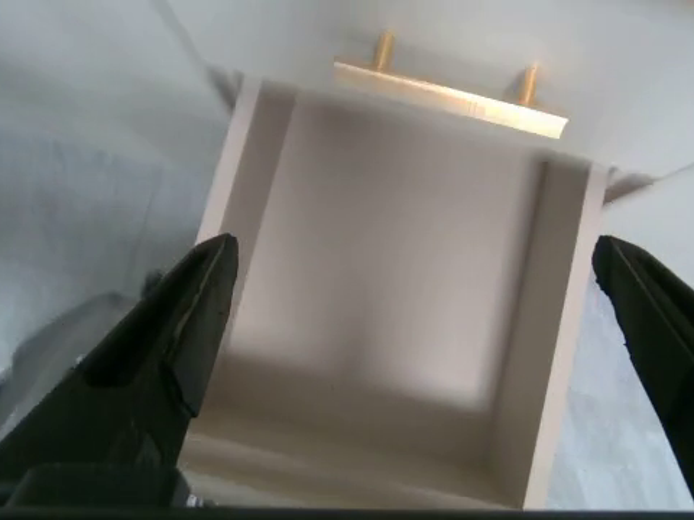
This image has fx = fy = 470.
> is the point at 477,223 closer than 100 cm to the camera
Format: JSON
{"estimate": true}
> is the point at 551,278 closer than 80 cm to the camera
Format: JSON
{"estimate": true}
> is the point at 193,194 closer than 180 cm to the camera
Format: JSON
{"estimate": true}
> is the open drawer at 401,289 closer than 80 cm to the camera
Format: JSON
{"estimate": true}
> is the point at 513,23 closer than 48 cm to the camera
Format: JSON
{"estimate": true}
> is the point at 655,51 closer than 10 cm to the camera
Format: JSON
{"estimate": false}
